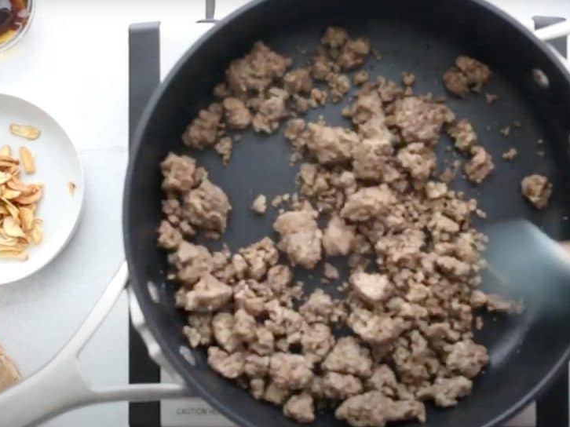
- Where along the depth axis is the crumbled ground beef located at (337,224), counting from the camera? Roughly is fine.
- 81 cm.
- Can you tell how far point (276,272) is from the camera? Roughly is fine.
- 81 cm.
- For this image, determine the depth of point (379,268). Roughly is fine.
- 82 cm.
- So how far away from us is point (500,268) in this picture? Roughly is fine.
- 81 cm.
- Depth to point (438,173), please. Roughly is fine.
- 82 cm.
